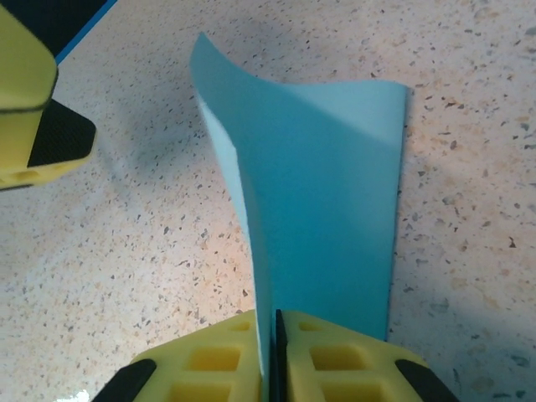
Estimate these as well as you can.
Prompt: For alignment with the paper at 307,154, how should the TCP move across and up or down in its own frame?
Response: Right by 1.5 centimetres; up by 2.9 centimetres.

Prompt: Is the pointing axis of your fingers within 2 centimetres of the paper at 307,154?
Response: No.

